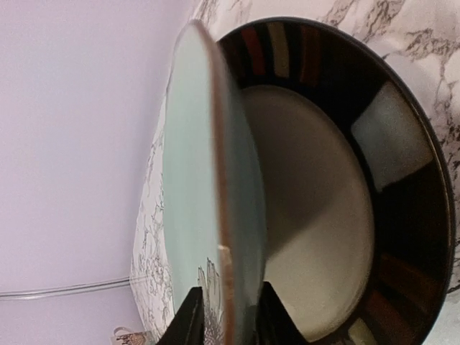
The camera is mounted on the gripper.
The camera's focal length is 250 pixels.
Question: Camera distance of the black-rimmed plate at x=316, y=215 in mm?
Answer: 109 millimeters

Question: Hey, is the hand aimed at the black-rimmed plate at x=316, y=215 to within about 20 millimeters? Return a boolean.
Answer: false

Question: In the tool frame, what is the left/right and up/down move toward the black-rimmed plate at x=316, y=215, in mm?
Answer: right 42 millimeters, up 21 millimeters

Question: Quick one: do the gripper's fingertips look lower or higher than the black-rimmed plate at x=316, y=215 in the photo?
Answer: lower

